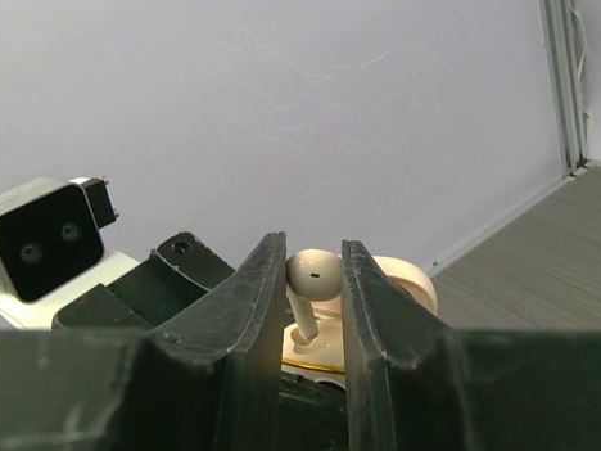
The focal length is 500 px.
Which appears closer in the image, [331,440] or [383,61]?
[331,440]

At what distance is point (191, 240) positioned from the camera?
232mm

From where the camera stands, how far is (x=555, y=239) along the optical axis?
667mm

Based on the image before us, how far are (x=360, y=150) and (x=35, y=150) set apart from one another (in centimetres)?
38.3

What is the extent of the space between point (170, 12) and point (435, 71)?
0.36 meters

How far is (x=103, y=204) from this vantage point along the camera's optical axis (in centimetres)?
24.3

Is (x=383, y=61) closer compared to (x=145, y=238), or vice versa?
(x=145, y=238)

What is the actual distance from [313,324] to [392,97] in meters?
0.56

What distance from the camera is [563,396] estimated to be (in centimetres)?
3.1

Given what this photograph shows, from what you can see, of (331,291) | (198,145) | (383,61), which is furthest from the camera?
(383,61)

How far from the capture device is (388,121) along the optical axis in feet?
2.21

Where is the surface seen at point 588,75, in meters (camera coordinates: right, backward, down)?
(0.460, -0.764, -0.239)

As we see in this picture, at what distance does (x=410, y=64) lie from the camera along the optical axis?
2.169 feet

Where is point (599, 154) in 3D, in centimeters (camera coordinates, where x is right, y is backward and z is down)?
(50.4, -81.7, -11.9)

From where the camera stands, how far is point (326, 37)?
1.975 feet

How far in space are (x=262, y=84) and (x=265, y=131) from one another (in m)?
0.06

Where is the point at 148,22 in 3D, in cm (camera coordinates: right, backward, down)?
(-15.9, -51.7, -21.2)

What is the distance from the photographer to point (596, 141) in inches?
31.94

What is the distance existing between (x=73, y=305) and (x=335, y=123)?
1.622ft

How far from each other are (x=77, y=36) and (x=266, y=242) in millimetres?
454

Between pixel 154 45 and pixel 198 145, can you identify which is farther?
pixel 198 145

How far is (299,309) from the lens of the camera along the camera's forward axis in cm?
15.7

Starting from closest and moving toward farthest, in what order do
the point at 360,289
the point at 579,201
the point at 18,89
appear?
the point at 360,289 → the point at 18,89 → the point at 579,201
